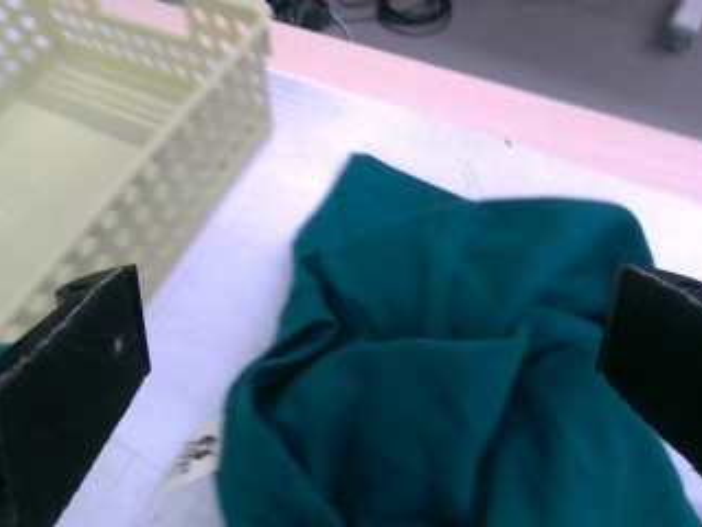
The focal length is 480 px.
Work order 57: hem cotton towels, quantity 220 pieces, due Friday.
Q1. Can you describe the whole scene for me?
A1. A crumpled teal cloth lies on a pale surface between two dark gripper fingers. A cream plastic basket with holes in its sides sits at the upper left, and a pinkish strip runs along the far edge. Beyond that is a grey area with some dark cables.

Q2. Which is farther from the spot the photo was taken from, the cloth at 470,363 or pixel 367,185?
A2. pixel 367,185

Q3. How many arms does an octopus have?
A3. Eight arms

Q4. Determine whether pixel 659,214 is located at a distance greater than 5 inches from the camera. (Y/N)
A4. Y

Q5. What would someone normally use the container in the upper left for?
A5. It is normally used for holding, sorting or carrying loose items.

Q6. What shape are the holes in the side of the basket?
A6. Most of the holes look round.

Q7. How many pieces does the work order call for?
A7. 220 pieces

